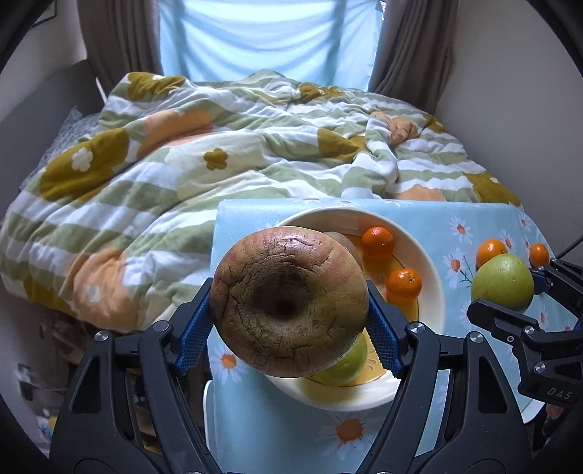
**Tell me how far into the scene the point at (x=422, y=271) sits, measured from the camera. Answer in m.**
The camera is 0.206 m from the point at (x=422, y=271).

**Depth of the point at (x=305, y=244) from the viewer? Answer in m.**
Around 0.092 m.

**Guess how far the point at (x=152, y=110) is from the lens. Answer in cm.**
60.7 cm, roughly.

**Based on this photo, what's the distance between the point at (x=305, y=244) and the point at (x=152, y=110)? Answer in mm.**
Roughly 818 mm in a straight line.

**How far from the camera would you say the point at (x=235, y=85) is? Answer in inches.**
It's 34.9 in away.

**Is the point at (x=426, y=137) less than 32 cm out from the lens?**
No

